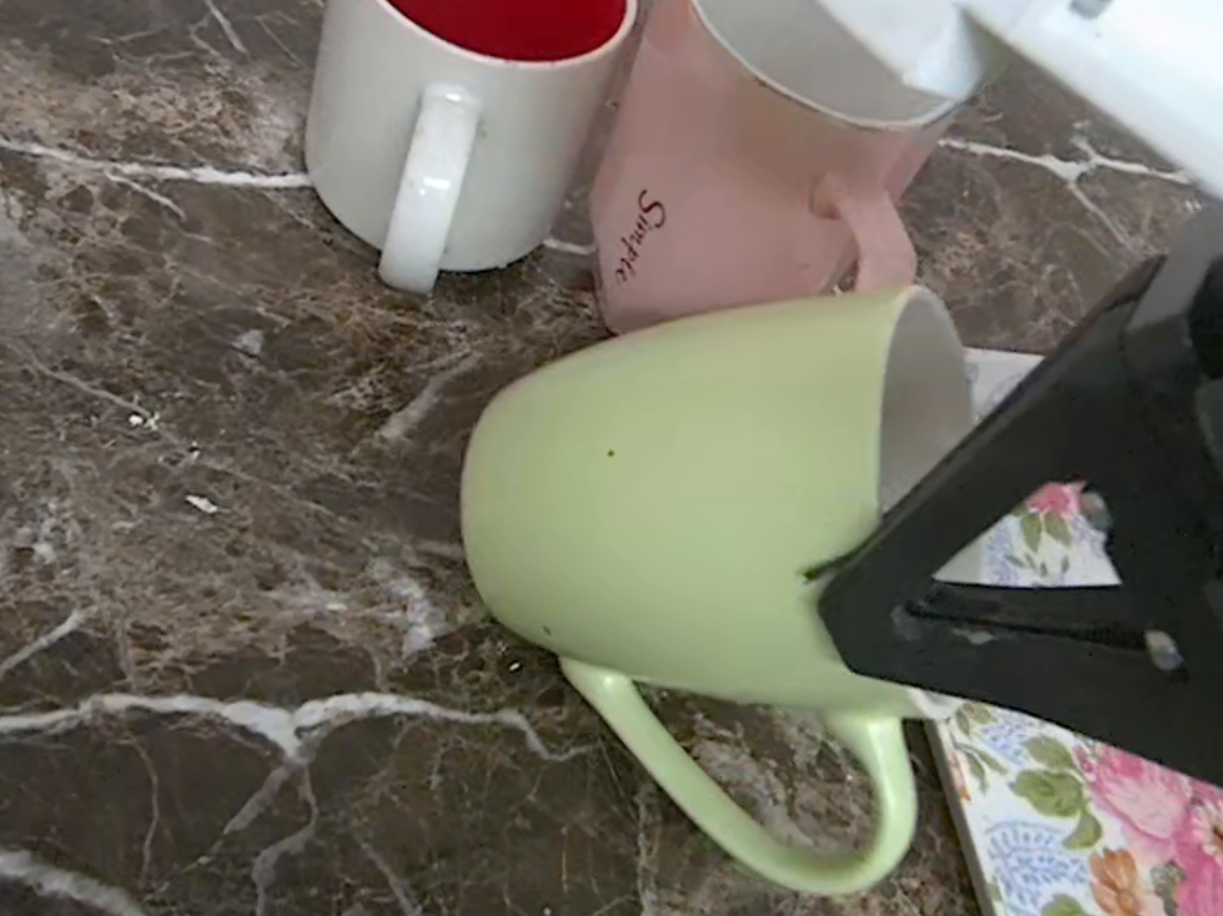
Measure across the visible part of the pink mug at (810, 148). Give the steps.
True size ≈ 7.7 cm
Opposite edges: (617, 101), (917, 174)
Size in the image = √((917 − 617)² + (174 − 101)²) = 309 px
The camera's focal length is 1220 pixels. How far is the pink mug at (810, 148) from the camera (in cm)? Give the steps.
Distance = focal length × true size / size in the image = 1220 × 7.7 / 309 = 30.4 cm
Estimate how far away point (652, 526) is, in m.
0.244
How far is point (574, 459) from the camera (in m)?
0.257
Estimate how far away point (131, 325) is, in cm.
32.4
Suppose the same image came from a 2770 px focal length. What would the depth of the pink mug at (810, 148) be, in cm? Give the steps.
Distance = focal length × true size / size in the image = 2770 × 7.7 / 309 = 69.0 cm
